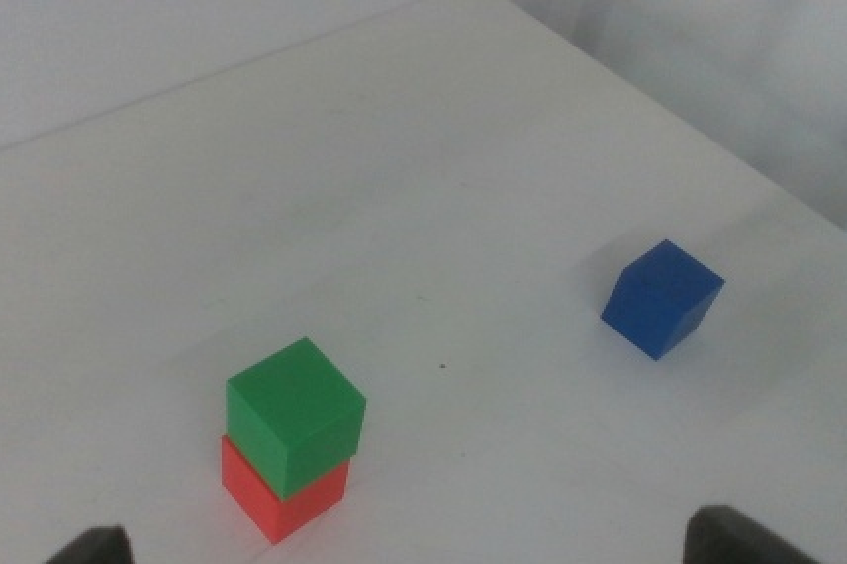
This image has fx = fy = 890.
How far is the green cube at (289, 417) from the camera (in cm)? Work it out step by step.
True size ≈ 6.7 cm
Endpoints: (240, 450), (348, 380)
Size in pixels = √((348 - 240)² + (450 - 380)²) = 129 px
Distance = focal length · true size / size in pixels = 890 · 6.7 / 129 = 46.2 cm
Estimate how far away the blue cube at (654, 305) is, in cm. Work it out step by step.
True size ≈ 6.9 cm
Endpoints: (629, 341), (690, 256)
Size in pixels = √((690 - 629)² + (341 - 256)²) = 105 px
Distance = focal length · true size / size in pixels = 890 · 6.9 / 105 = 58.5 cm
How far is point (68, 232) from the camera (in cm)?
63.9
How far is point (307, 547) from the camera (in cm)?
50.2
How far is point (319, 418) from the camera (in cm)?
43.6
